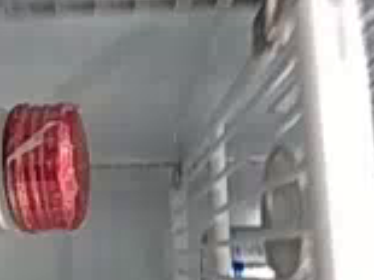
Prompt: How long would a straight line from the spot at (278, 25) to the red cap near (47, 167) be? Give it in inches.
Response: 3.8 inches

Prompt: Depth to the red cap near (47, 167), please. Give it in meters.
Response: 0.125 meters

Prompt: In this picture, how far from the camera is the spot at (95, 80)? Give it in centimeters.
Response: 25.9 centimeters

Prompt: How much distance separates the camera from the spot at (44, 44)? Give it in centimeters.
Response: 21.3 centimeters

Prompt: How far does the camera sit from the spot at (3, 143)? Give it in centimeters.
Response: 12.9 centimeters

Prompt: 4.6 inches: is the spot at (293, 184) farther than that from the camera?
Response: yes

